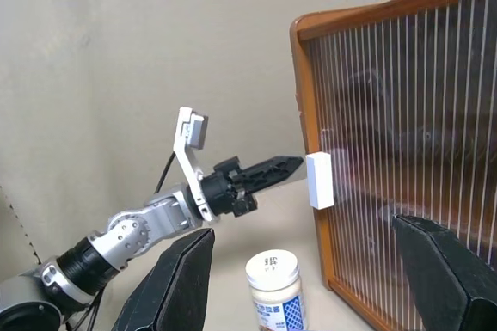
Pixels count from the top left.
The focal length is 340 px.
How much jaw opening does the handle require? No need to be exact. 3 cm
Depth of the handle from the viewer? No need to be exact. 36 cm
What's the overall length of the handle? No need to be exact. 6 cm
